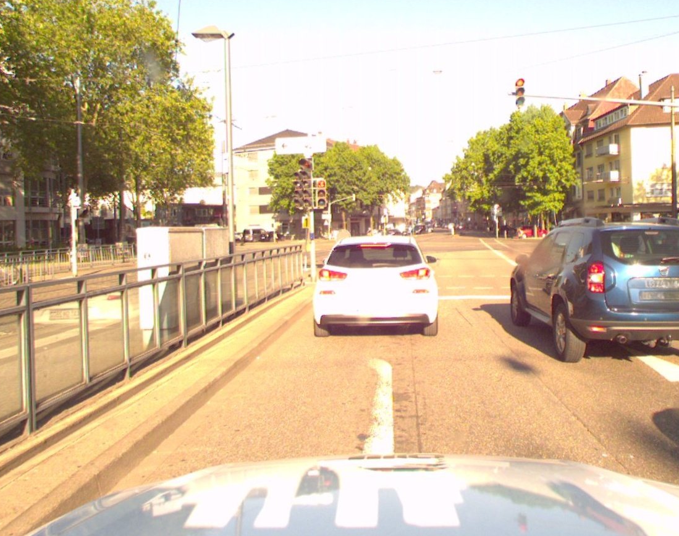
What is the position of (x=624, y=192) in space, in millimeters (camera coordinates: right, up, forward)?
(29482, 7566, 58956)

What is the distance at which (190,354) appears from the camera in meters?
6.82

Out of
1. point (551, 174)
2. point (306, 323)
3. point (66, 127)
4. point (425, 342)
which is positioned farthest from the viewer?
point (551, 174)

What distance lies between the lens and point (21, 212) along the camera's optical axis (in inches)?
2194

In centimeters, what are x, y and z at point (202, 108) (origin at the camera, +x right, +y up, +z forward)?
(-1129, 1339, 5096)

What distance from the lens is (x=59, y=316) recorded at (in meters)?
12.7

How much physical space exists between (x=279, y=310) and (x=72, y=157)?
38035 mm

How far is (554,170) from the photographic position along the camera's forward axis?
61.6m

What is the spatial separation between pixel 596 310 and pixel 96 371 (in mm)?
5048

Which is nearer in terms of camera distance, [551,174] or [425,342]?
[425,342]

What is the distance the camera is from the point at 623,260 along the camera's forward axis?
6085 mm

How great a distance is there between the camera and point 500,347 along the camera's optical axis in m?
7.59

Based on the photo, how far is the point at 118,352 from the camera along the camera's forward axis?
21.8ft

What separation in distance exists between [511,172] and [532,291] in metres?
66.4

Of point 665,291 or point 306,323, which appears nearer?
point 665,291

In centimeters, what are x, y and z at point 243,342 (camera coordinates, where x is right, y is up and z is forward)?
(-118, -92, 786)

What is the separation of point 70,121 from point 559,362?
38687 mm

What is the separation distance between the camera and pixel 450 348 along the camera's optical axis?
7.65 m

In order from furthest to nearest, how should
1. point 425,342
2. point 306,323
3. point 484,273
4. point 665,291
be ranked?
point 484,273 → point 306,323 → point 425,342 → point 665,291

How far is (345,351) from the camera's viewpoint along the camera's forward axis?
783 cm

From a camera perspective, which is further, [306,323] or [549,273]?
[306,323]

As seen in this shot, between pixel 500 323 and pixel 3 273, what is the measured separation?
1542 centimetres

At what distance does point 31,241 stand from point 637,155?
58.0 m
